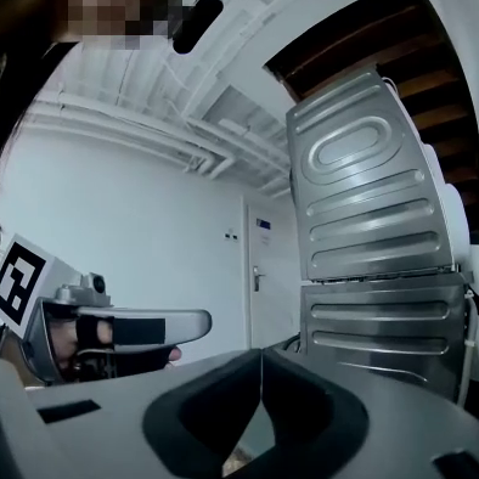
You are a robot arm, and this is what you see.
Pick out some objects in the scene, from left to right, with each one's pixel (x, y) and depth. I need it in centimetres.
white door: [272, 261]; 262.2 cm
silver metal appliance: [384, 246]; 46.1 cm

